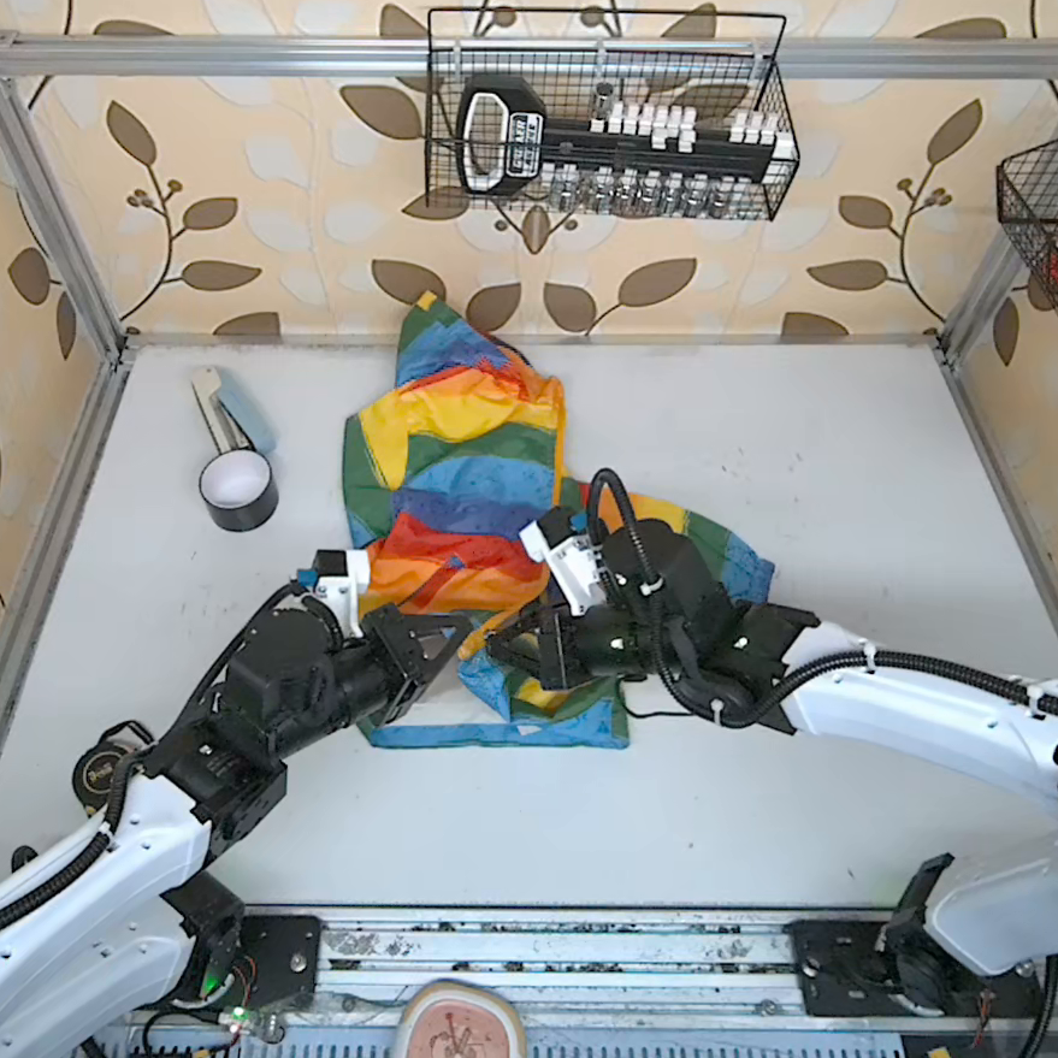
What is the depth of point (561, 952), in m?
0.767
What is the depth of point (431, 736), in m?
0.891
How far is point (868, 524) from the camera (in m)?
1.042
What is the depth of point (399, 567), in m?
0.978
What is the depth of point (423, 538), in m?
0.972
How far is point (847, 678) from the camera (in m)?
0.560
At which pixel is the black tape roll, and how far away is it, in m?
(237, 488), 1.077 m
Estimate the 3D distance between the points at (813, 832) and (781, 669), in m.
0.365
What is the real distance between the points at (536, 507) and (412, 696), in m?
0.356
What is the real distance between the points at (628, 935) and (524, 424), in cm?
54.9
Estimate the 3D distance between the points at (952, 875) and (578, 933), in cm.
31.2
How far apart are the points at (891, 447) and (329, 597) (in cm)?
76.0
